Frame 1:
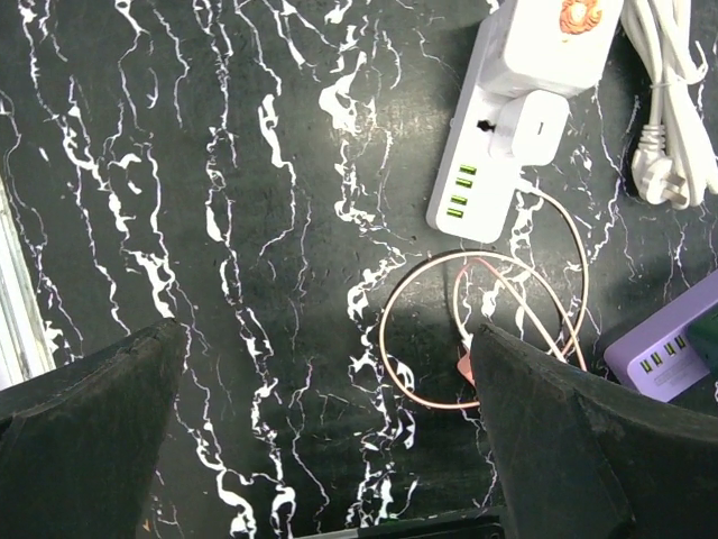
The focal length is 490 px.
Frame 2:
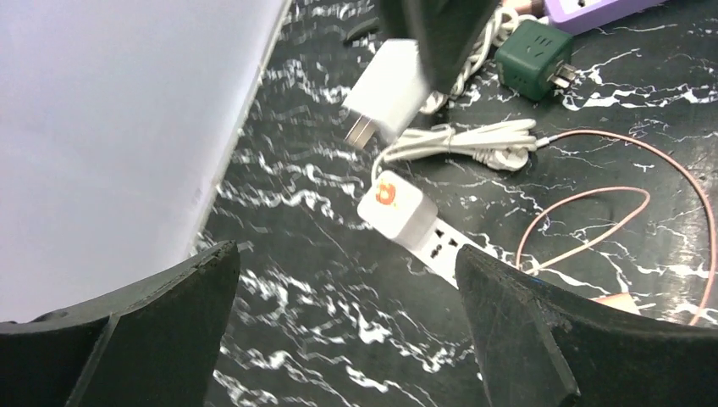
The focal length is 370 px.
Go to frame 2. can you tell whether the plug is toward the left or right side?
right
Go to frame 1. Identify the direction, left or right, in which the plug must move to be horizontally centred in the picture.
left
